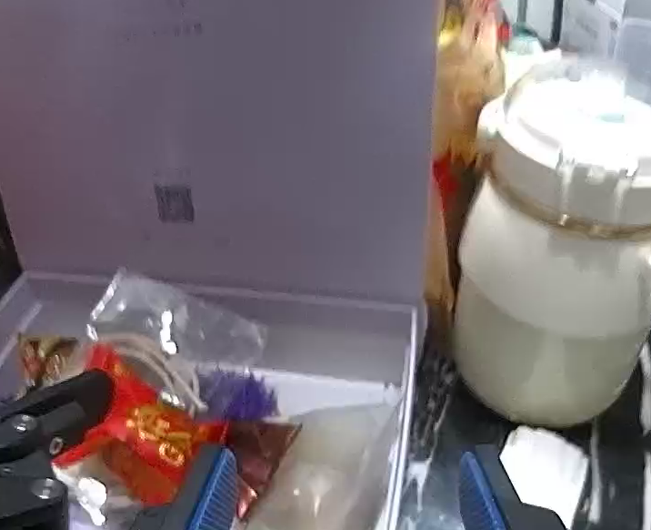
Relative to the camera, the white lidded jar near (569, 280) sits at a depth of 0.192 m.
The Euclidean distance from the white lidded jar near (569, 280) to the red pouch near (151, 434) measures 0.164 m.
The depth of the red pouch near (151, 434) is 0.192 m.
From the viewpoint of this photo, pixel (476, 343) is 0.244 m away.
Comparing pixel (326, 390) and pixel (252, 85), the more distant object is pixel (326, 390).
